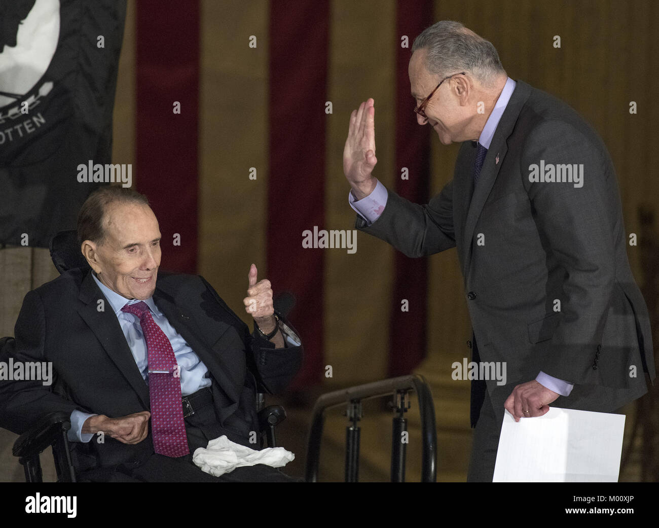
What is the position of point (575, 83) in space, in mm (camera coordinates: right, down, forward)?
(1296, -952, 9008)

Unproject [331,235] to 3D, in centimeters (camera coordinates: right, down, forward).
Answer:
(1, -17, 979)

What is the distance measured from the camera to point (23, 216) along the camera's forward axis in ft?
24.4

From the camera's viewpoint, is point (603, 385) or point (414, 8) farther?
point (414, 8)

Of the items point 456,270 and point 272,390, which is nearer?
point 272,390

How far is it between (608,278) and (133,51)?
4.88m

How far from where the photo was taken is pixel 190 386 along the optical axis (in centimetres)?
539

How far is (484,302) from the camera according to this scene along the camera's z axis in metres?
4.88

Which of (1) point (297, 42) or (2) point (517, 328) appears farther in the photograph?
(1) point (297, 42)

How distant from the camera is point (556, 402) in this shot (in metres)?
4.75

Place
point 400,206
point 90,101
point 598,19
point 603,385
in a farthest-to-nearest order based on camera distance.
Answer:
point 598,19
point 90,101
point 400,206
point 603,385

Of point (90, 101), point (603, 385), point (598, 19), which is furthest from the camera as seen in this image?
point (598, 19)

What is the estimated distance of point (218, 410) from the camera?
543 centimetres

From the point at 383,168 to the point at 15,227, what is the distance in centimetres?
293

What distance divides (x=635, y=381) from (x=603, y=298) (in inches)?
16.0

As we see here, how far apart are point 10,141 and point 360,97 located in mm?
2852

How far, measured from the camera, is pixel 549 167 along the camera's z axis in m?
4.55

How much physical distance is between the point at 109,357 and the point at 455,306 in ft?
15.7

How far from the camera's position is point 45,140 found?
24.5 feet

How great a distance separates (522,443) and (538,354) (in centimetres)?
31

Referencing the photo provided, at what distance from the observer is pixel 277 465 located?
16.2 ft

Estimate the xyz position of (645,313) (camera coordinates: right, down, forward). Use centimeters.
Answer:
(88, 14, 473)

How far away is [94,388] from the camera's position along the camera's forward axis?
5.09 metres
